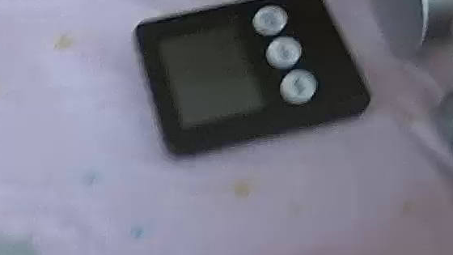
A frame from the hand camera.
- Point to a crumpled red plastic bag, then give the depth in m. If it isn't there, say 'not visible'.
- not visible
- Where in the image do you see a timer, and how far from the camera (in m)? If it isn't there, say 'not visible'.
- (246,68), 0.189 m
